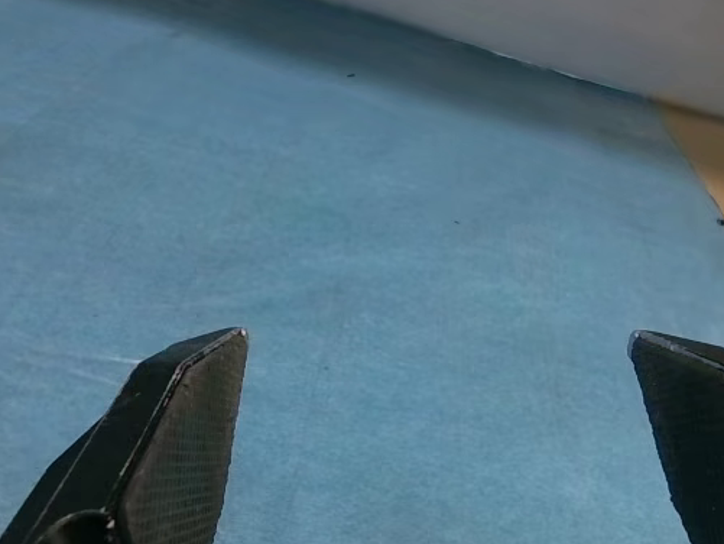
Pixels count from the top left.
<question>the point at (x=464, y=196) vs the point at (x=288, y=214), which is further away</question>
<answer>point at (x=464, y=196)</answer>
<question>Nearer to camera: the point at (x=315, y=389), or the point at (x=256, y=180)?</question>
<answer>point at (x=315, y=389)</answer>
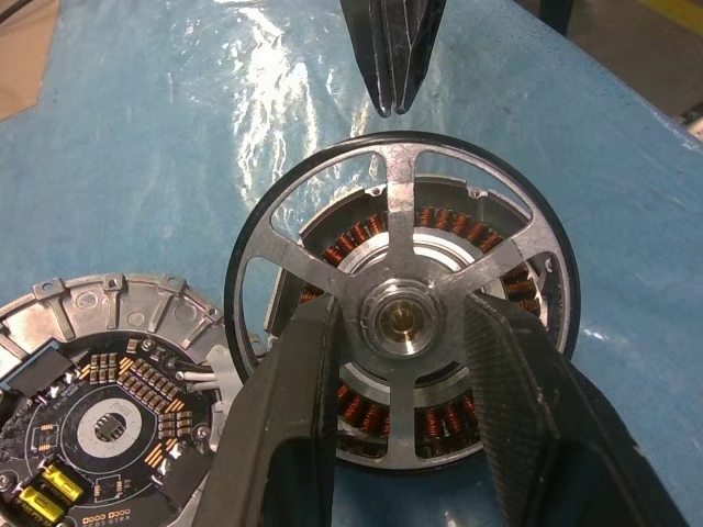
<question>the point at (x=62, y=244) vs the point at (x=129, y=377), which is further away</question>
<answer>point at (x=62, y=244)</answer>
<question>Nearer to camera: the point at (x=355, y=206), or the point at (x=59, y=52)?</question>
<answer>point at (x=355, y=206)</answer>
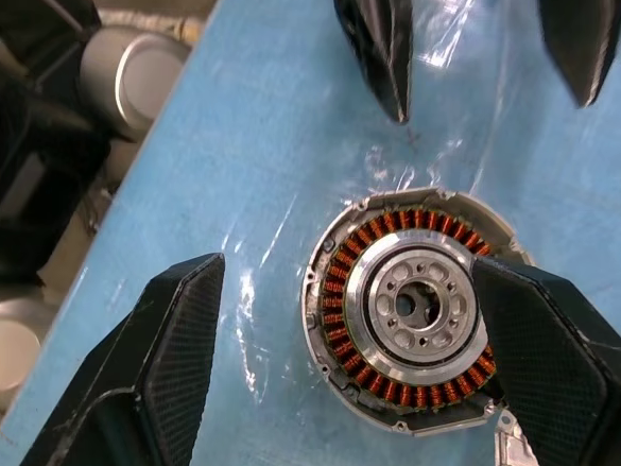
<question>the point at (x=150, y=242) vs the point at (x=480, y=398), which is further away</question>
<answer>point at (x=150, y=242)</answer>
<question>Nearer to camera: the point at (x=390, y=4), or the point at (x=600, y=182)?</question>
<answer>point at (x=390, y=4)</answer>
